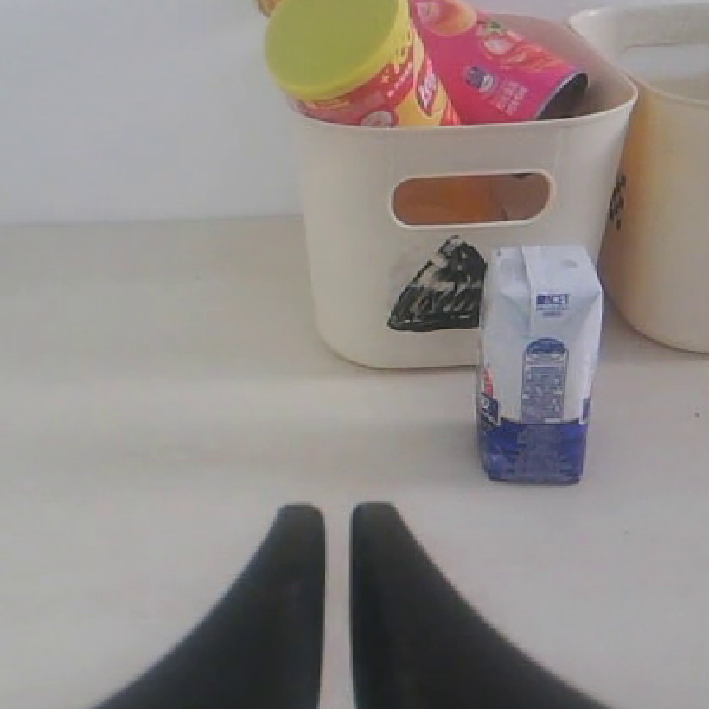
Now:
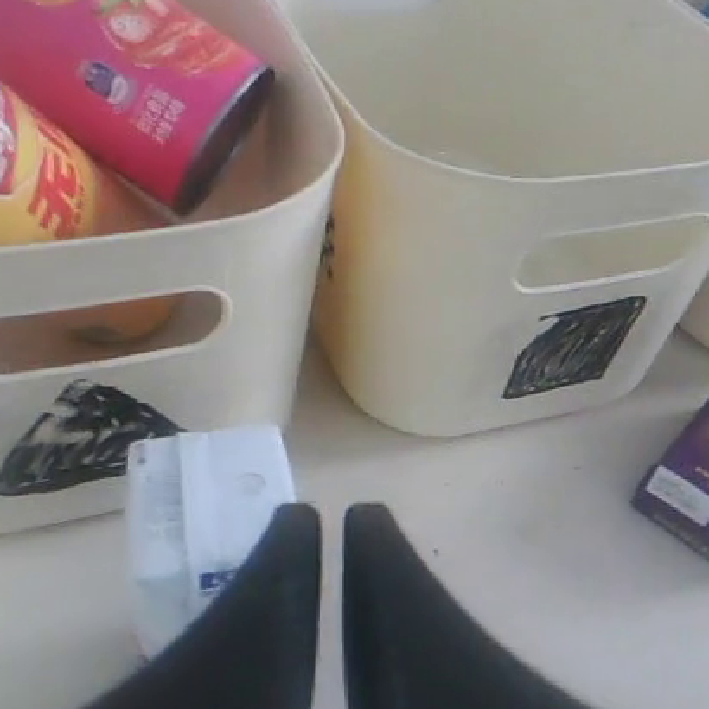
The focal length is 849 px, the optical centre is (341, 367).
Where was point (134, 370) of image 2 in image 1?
[488, 234]
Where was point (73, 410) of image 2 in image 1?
[445, 262]
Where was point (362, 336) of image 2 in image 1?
[642, 262]
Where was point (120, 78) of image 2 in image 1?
[488, 76]
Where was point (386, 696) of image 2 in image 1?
on the gripper
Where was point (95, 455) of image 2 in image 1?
[452, 305]
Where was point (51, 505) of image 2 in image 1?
[413, 348]
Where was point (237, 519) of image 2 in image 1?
[560, 273]
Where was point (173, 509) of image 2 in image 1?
[519, 269]
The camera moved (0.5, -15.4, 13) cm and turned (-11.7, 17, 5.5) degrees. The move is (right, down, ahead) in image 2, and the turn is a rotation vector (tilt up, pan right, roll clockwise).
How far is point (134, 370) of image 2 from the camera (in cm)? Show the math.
Match in image 1: (488, 234)
Lens distortion: small
Corrected for the turn = (488, 234) rotated by (11.7, -17, -5.5) degrees = (212, 46)
Disparity in y = 46 - 370 = -324 px
Pixels from centre = 46 - 367 = -321 px
Depth = (focal length × move down - pixels from centre × move ahead) / disparity = (849 × (-15.4) - (-321) × 13) / (-324) = (-13074.6 - (-4173)) / (-324) = -8901.6 / (-324) = 27.5 cm
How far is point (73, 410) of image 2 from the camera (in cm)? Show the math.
Match in image 1: (445, 262)
Lens distortion: small
Corrected for the turn = (445, 262) rotated by (11.7, -17, -5.5) degrees = (169, 78)
Disparity in y = 78 - 410 = -332 px
Pixels from centre = 78 - 367 = -289 px
Depth = (focal length × move down - pixels from centre × move ahead) / disparity = (849 × (-15.4) - (-289) × 13) / (-332) = (-13074.6 - (-3757)) / (-332) = -9317.6 / (-332) = 28.1 cm
